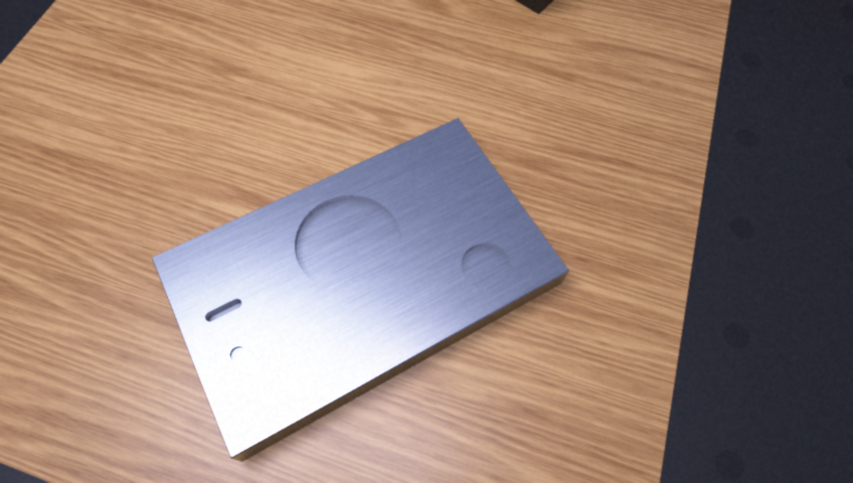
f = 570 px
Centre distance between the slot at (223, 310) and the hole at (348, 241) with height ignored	0.064 m
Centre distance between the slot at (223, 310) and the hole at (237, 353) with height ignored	0.022 m
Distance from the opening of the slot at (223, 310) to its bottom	0.006 m
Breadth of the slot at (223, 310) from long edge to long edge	0.005 m
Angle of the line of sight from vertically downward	26°
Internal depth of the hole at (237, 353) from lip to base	0.003 m
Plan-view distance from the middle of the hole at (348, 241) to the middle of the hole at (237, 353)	0.070 m
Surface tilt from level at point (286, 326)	0°
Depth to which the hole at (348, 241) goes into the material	0.004 m
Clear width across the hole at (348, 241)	0.051 m
